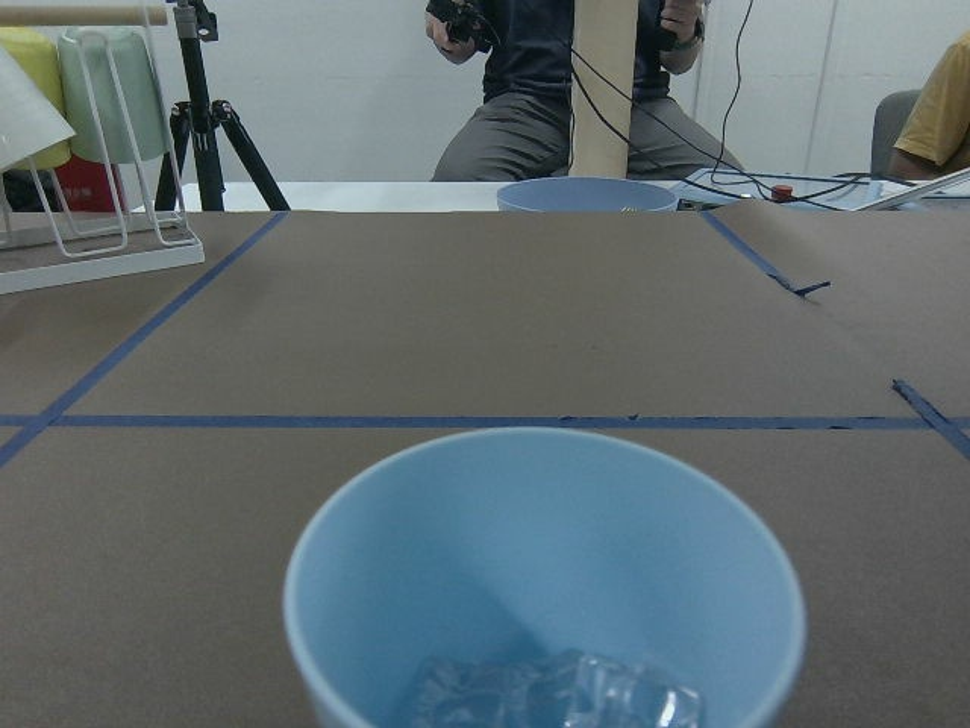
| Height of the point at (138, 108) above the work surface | 10.8 cm. |
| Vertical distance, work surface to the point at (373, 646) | 3.6 cm. |
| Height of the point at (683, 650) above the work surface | 3.4 cm. |
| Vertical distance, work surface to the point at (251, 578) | 0.0 cm. |
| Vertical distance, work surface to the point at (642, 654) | 2.5 cm. |
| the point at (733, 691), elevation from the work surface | 4.0 cm. |
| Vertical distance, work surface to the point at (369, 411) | 0.0 cm. |
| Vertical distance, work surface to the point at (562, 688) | 1.7 cm. |
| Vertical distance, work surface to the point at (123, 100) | 11.5 cm. |
